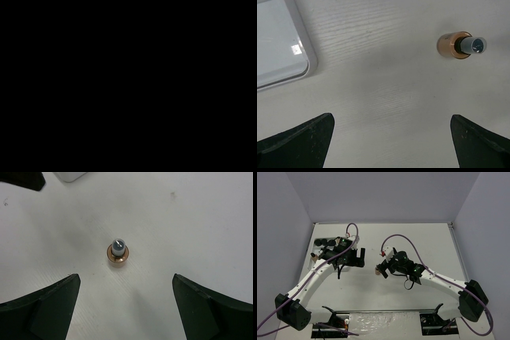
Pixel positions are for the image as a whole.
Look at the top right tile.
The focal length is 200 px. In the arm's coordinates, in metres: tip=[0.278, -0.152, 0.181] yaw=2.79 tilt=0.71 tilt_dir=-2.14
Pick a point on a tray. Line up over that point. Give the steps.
Tray: at (310, 63)
Going straight down, the gripper lands at: (377, 85)
Gap right in the image ≈ -0.086 m
Gap up in the image ≈ 0.035 m
Image right, in the arm's axes = (cos(yaw), sin(yaw)) = (cos(2.79), sin(2.79)) = (-0.939, 0.344)
Image up, in the arm's axes = (-sin(yaw), cos(yaw)) = (-0.344, -0.939)
Move = gap right * image right + gap up * image up = -0.086 * (-0.939, 0.344) + 0.035 * (-0.344, -0.939) = (0.069, -0.062) m
Goal = tip + move = (0.278, -0.152) + (0.069, -0.062) = (0.347, -0.214) m
Length of the move = sqrt(0.069^2 + (-0.062)^2) = 0.093 m
Lined up to begin with (within 0.02 m)? 0.093 >= 0.02, so no
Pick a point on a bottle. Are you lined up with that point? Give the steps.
Bottle: at (455, 45)
Going straight down, the gripper lands at: (377, 85)
Gap right in the image ≈ 0.094 m
Gap up in the image ≈ 0.059 m
Image right, in the arm's axes = (cos(yaw), sin(yaw)) = (cos(2.79), sin(2.79)) = (-0.939, 0.344)
Image up, in the arm's axes = (-sin(yaw), cos(yaw)) = (-0.344, -0.939)
Move = gap right * image right + gap up * image up = 0.094 * (-0.939, 0.344) + 0.059 * (-0.344, -0.939) = (-0.109, -0.023) m
Goal = tip + move = (0.278, -0.152) + (-0.109, -0.023) = (0.169, -0.175) m
Length of the move = sqrt((-0.109)^2 + (-0.023)^2) = 0.111 m
Lined up (within 0.02 m)? 0.111 >= 0.02, so no
